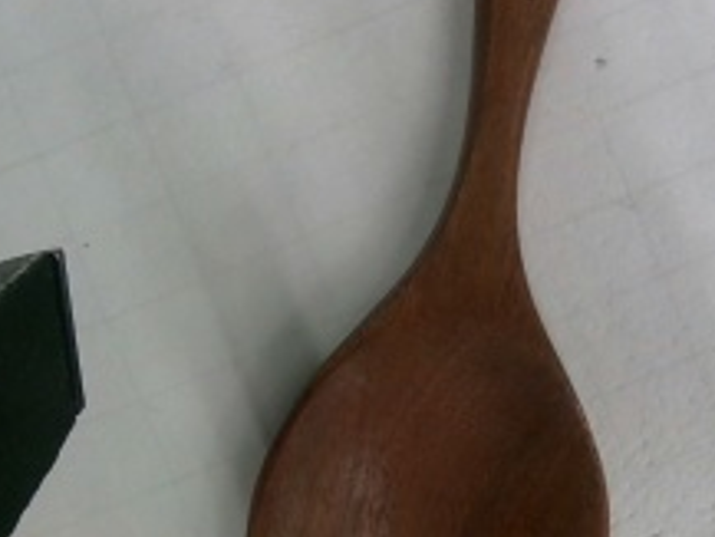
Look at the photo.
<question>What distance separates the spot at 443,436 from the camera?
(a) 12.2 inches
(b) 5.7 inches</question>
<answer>(b) 5.7 inches</answer>
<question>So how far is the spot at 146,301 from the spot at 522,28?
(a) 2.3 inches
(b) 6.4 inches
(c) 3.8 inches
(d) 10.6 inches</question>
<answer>(c) 3.8 inches</answer>
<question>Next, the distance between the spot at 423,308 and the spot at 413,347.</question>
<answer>0.3 inches.</answer>
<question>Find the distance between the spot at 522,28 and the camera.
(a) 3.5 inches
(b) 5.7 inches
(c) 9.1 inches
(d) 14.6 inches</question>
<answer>(b) 5.7 inches</answer>
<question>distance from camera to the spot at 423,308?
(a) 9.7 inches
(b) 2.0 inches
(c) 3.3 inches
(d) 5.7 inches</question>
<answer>(d) 5.7 inches</answer>
